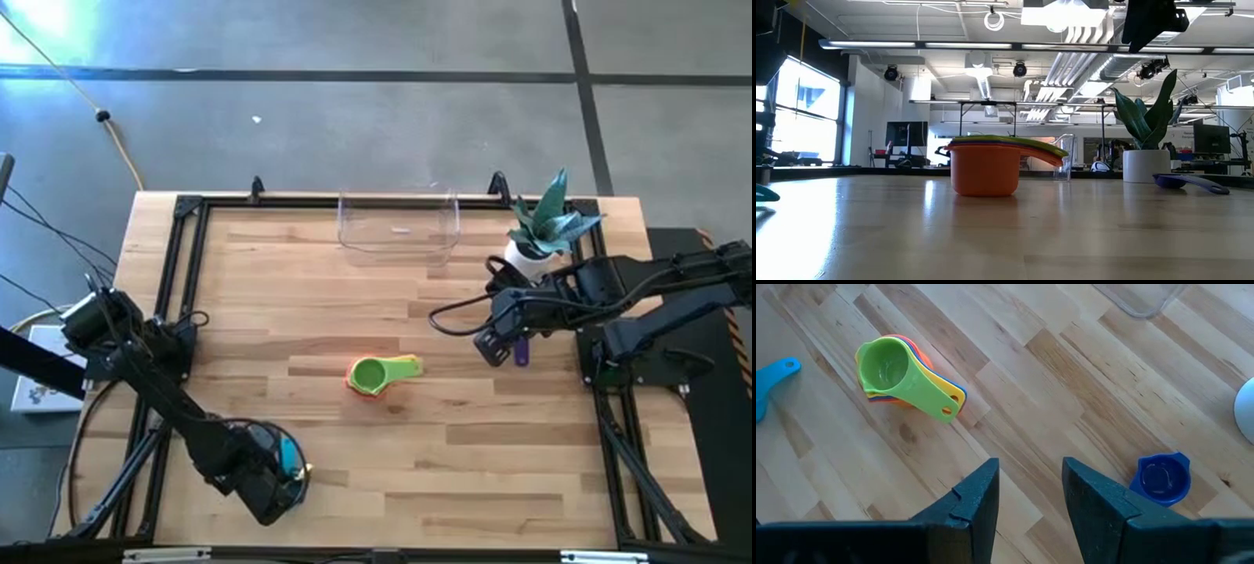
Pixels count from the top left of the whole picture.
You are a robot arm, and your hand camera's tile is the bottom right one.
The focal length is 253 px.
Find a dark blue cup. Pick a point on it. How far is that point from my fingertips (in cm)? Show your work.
Where the fingertips would meet: pixel (1034, 468), depth ≈ 10.9 cm
Dark blue cup: pixel (1162, 477), depth ≈ 28.6 cm
Forward = object depth - fingertip depth = 28.6 - 10.9 = 17.7 cm
Right of the fingertips ≈ 16.5 cm
Down from the fingertips ≈ 4.2 cm
Total distance = √(forward² + right² + down²) = √(17.7² + 16.5² + 4.2²) = 24.6 cm
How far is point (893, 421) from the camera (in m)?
0.35
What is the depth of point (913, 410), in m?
0.35
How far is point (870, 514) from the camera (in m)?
0.34
